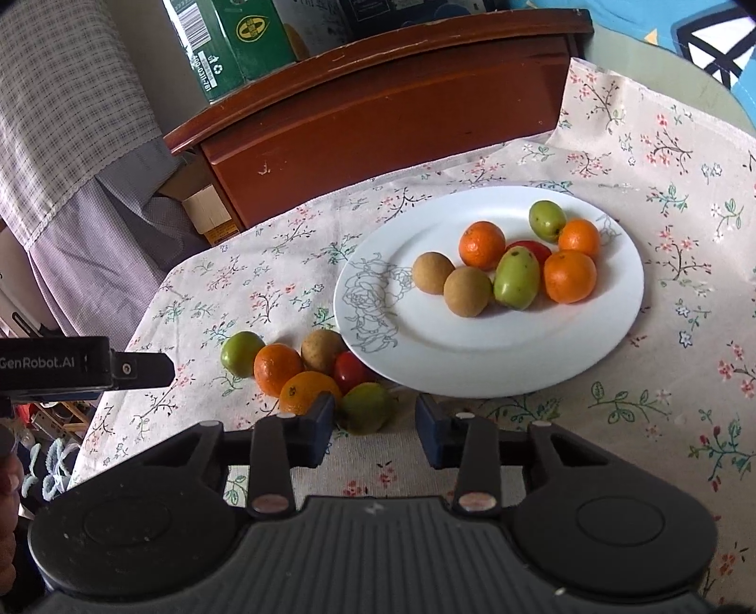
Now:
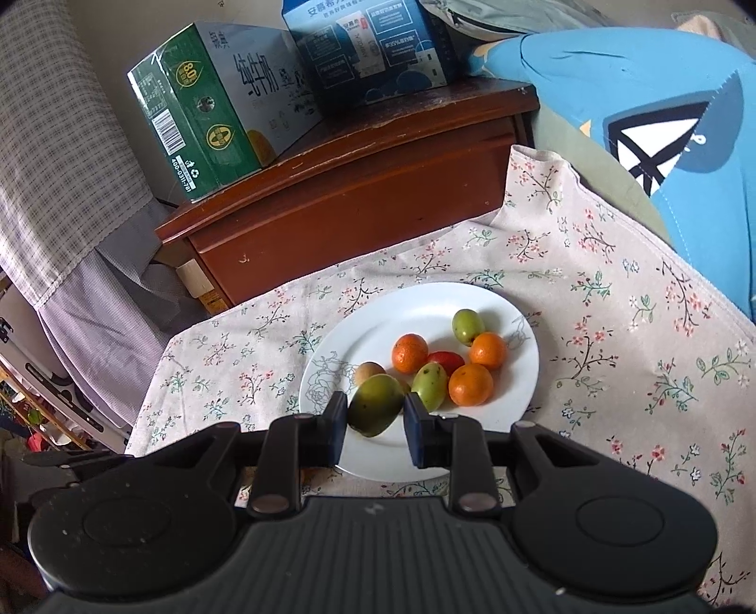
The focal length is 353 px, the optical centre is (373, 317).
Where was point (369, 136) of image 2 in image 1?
[421, 33]
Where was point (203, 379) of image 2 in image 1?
[205, 305]
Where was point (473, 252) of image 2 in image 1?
[530, 166]
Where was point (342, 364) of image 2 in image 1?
[389, 266]
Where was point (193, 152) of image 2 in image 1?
[219, 46]
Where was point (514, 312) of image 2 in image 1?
[596, 211]
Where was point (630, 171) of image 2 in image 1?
[704, 69]
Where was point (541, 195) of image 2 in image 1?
[601, 113]
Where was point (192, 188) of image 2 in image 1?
[212, 86]
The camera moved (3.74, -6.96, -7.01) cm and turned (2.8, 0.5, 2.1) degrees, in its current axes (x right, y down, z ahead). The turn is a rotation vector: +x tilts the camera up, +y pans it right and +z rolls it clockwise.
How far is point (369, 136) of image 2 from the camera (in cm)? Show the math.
Match in image 1: (421, 33)
Lens distortion: too large to triangulate
Depth by eye ≈ 33.5 cm
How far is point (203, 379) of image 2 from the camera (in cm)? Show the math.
Match in image 1: (205, 305)
Lens distortion: too large to triangulate
Depth by eye ≈ 40.6 cm
